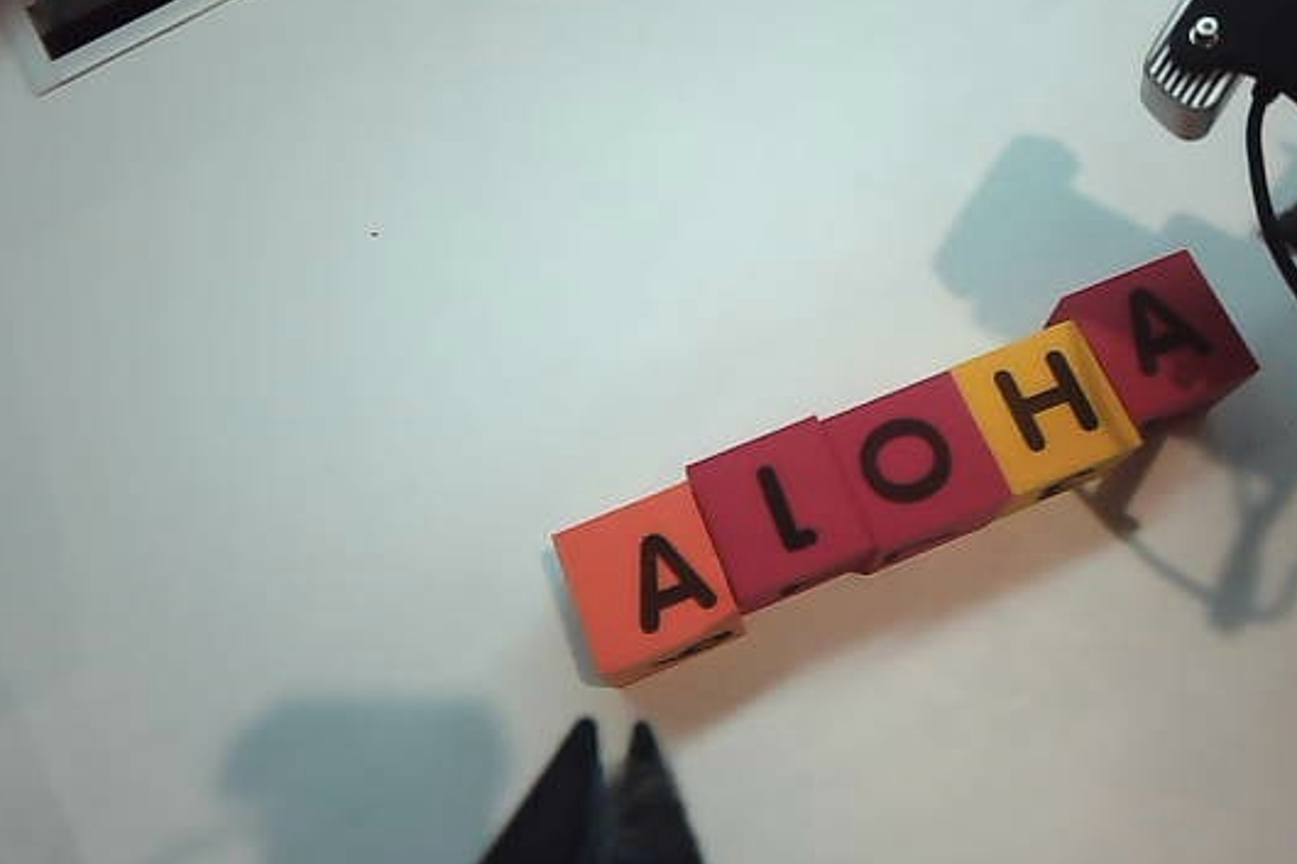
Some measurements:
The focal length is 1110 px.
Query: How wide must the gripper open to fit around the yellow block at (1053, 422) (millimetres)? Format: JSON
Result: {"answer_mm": 49}
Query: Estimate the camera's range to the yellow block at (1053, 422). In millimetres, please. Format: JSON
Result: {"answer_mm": 386}
